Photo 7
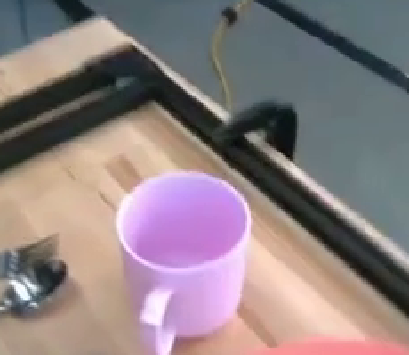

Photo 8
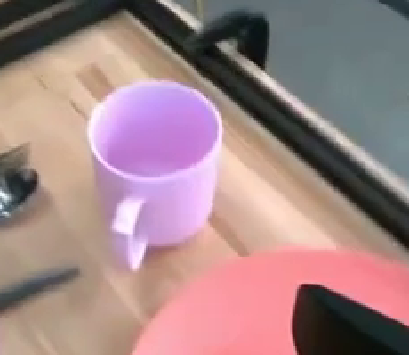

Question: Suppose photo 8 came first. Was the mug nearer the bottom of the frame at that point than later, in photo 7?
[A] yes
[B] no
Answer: B

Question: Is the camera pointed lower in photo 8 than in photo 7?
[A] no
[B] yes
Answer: B

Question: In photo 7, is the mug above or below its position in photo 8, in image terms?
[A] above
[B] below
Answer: B

